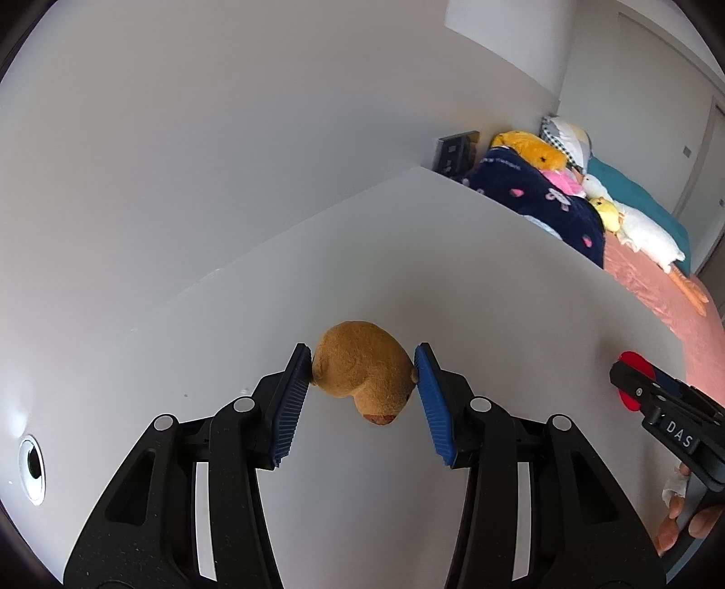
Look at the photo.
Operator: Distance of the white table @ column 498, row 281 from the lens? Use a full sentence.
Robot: The distance between the lens and the white table @ column 498, row 281 is 23.0 cm.
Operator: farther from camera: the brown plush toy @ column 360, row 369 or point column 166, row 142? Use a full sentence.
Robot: Of the brown plush toy @ column 360, row 369 and point column 166, row 142, the one sitting further away is point column 166, row 142.
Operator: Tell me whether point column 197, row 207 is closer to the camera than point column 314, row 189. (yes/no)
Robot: Yes.
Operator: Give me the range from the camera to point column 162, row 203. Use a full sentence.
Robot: As far as I can tell, point column 162, row 203 is 14.1 cm from the camera.
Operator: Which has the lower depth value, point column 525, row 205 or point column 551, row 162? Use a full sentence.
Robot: Out of point column 525, row 205 and point column 551, row 162, closest to the camera is point column 525, row 205.
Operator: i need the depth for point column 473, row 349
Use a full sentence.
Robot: The camera sees point column 473, row 349 at a depth of 18.2 cm.
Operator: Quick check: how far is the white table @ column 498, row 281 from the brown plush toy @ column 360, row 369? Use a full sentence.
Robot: The distance of the white table @ column 498, row 281 from the brown plush toy @ column 360, row 369 is about 18.3 cm.
